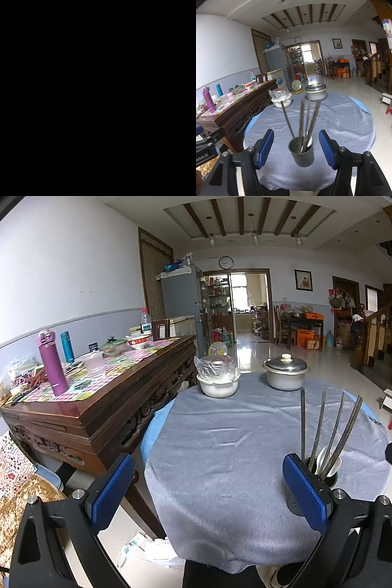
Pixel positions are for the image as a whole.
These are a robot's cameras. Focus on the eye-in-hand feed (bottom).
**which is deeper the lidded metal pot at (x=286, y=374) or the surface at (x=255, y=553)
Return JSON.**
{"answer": "lidded metal pot at (x=286, y=374)"}

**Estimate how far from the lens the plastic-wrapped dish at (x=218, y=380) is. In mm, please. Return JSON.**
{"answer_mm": 706}

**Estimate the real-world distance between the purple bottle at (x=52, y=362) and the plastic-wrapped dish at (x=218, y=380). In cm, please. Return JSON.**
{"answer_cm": 60.1}

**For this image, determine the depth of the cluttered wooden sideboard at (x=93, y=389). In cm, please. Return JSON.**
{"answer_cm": 46.5}

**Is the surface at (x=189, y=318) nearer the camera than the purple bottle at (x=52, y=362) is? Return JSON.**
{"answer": false}

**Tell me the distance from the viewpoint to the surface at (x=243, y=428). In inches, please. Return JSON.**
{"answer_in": 21.8}

